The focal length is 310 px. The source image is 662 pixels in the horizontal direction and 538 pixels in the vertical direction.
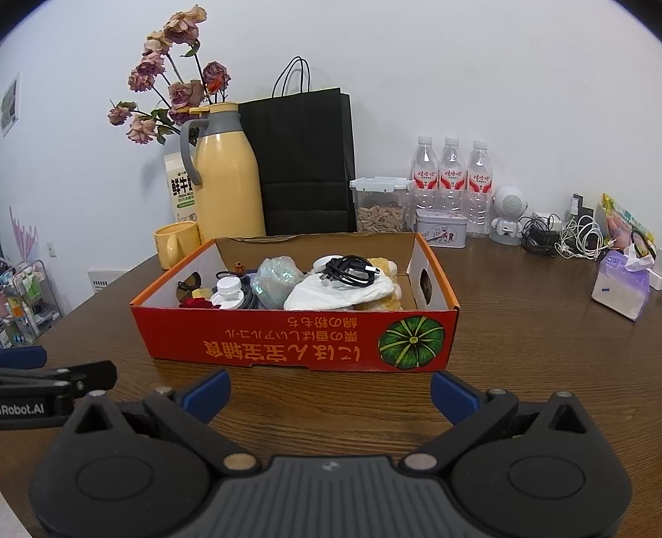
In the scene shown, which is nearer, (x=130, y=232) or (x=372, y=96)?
(x=372, y=96)

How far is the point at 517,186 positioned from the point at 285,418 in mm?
704

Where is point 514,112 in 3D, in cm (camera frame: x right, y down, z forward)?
(42.0, -42.8, 51.8)

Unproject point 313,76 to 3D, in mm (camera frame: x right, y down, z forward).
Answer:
(-43, -525, 589)

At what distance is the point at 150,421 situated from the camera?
0.074 metres

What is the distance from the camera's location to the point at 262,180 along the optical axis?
2.115ft

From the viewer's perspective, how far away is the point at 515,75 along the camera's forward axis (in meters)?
0.471

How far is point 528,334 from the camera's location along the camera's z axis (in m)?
0.315

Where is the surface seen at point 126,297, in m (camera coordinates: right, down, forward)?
(-0.369, -0.002, 0.465)

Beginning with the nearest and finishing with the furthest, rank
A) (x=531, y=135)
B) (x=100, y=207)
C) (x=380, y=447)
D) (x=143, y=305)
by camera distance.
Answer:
(x=380, y=447) → (x=143, y=305) → (x=531, y=135) → (x=100, y=207)

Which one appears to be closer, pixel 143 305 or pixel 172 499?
pixel 172 499

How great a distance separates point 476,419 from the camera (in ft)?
0.235

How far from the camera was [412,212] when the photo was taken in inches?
23.98

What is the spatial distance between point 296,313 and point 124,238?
1051 mm

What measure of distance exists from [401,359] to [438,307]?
0.214ft

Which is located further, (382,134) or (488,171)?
(382,134)

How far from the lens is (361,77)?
56.9cm

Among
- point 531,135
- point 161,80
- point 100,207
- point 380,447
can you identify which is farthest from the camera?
point 100,207

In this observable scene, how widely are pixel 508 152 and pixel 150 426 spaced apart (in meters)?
0.777

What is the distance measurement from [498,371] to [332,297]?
18.4 cm

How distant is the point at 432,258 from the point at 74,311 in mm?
613

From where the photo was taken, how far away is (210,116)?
18.55 inches

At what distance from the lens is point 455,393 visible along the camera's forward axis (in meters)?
0.110
